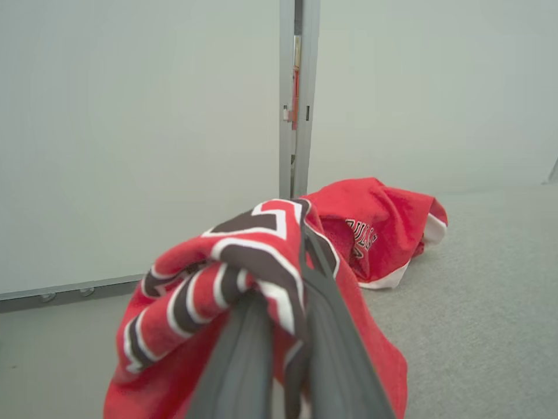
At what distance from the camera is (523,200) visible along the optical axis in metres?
0.52

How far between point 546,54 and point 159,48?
102.9 cm

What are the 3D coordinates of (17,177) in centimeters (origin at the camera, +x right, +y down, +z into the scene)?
(-55.4, -6.8, 58.8)

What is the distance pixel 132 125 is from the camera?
60.4cm

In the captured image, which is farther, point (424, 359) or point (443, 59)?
point (443, 59)

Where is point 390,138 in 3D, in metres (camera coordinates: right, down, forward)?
(0.306, -0.195, 0.774)

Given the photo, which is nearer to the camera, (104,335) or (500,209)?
(500,209)

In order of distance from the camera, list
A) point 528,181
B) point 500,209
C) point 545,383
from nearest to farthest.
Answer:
point 545,383 → point 500,209 → point 528,181

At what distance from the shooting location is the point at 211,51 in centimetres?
57.8

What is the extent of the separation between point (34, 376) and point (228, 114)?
712 millimetres

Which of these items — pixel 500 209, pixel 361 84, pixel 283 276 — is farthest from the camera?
pixel 361 84

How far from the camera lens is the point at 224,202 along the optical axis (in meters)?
0.74

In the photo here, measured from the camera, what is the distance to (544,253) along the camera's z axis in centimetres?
37.4

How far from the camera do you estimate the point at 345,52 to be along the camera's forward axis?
2.117ft

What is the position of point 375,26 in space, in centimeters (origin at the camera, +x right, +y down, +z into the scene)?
(21.9, -41.4, 63.2)

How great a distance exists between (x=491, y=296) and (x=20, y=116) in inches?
32.54

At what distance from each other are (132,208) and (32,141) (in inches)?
9.18

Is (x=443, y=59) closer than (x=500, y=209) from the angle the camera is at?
No

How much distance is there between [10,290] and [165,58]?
690mm

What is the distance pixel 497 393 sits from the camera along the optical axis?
221 mm

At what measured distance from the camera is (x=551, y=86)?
824 mm

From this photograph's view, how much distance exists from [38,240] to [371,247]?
2.469 feet

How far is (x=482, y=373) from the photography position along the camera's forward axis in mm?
237
